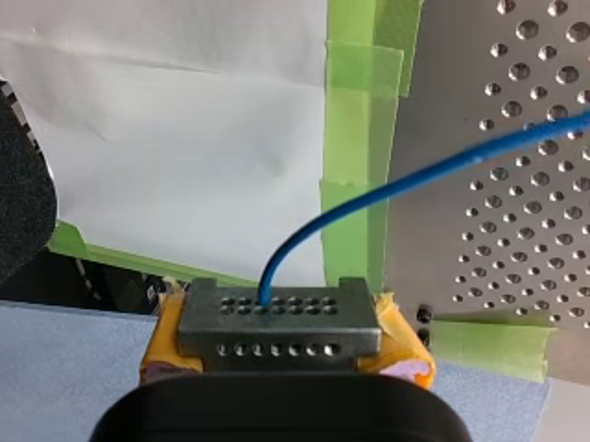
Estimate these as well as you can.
From where the picture was taken, pixel <330, 58> is about 28.7 centimeters away.
The camera's distance to pixel <30, 210> comes out to 48.5 centimeters.
Pixel <102, 251> is at a depth of 50.8 centimeters.
